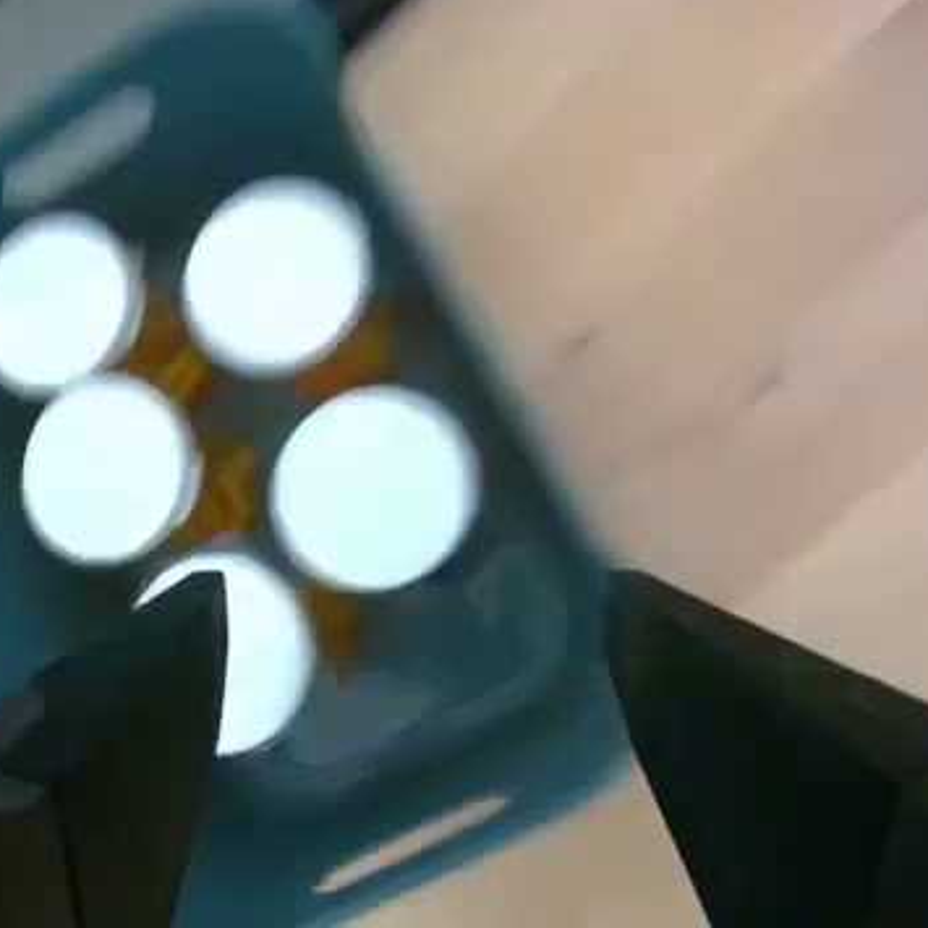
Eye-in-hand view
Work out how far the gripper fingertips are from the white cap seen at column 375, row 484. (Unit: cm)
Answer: 7.6
